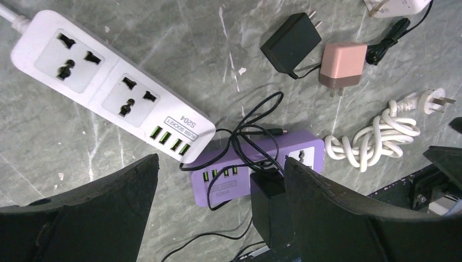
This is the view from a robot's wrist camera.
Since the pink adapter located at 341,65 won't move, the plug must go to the right in the image to meet it.
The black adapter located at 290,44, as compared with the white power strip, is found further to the right in the image.
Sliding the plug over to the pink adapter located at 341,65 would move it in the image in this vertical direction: up.
